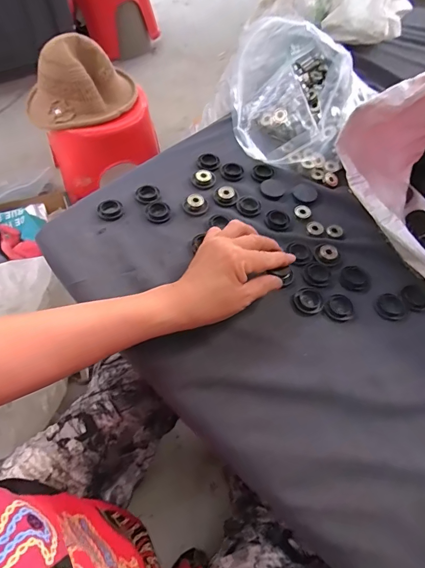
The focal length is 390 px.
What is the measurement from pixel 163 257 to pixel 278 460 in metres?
0.25

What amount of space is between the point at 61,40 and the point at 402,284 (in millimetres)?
911

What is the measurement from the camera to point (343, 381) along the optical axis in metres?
0.39

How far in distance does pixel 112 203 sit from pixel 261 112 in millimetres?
279

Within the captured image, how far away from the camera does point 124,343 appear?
36.0 cm

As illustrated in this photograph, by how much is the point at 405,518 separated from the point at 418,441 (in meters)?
0.07

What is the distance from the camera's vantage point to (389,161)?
50.5 centimetres

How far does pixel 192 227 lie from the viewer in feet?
1.63

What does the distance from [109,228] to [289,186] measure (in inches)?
9.87

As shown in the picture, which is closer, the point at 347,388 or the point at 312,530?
the point at 312,530

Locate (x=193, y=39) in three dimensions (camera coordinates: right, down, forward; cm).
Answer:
(-7.7, -98.6, 156.8)

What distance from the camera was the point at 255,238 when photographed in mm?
415

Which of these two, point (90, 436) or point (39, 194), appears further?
point (39, 194)

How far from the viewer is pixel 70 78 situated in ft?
2.93

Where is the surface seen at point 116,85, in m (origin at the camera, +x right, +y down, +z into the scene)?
(-0.245, -0.504, 0.986)

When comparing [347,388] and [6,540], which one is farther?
[347,388]

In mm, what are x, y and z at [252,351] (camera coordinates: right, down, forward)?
(41, 70, 403)

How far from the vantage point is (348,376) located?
1.289 feet

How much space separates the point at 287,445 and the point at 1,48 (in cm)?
158.8

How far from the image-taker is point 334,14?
68.5 centimetres

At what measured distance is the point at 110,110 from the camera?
95.6 cm

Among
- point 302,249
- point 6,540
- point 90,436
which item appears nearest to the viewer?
point 6,540

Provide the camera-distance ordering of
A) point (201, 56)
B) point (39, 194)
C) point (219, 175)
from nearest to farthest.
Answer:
point (219, 175), point (39, 194), point (201, 56)
